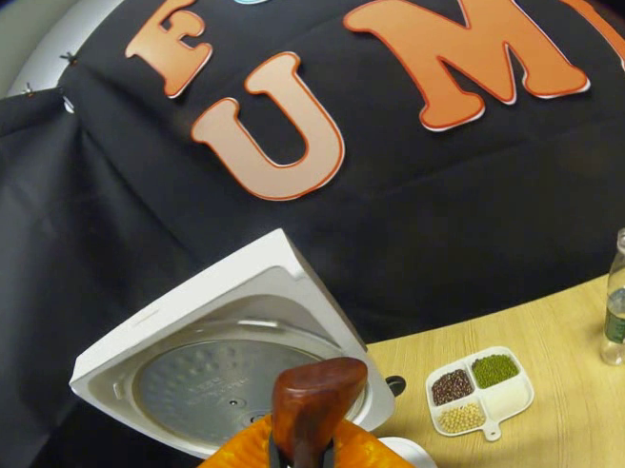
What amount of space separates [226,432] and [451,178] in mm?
559

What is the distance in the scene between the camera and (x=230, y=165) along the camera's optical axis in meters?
0.701

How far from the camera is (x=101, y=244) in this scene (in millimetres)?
751

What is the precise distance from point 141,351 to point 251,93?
1.948ft

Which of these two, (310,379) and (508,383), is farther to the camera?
(508,383)

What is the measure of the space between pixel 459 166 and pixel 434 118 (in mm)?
109

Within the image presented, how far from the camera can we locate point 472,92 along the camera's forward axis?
422 mm

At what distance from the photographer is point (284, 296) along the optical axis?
15.6 centimetres

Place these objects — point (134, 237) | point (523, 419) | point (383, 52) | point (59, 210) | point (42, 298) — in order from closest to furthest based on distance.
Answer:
point (523, 419) → point (383, 52) → point (42, 298) → point (59, 210) → point (134, 237)

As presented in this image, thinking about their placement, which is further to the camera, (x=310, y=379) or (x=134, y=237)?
(x=134, y=237)

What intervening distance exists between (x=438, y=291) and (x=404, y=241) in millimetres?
162

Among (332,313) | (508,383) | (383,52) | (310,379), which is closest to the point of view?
(310,379)

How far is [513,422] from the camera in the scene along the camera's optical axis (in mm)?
282

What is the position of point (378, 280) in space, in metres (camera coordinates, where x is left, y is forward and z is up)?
(-0.157, 0.698, -0.120)

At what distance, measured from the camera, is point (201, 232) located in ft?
2.831

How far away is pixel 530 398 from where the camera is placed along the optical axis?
29.3 centimetres

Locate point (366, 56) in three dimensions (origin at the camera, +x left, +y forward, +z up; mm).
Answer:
(-99, 458, 369)

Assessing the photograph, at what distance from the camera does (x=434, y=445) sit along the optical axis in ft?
1.050

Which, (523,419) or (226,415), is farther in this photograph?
(523,419)

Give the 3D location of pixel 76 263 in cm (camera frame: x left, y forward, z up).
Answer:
(64.3, 65.0, -6.3)

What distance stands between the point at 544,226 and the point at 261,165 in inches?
24.23

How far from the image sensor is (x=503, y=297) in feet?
1.915
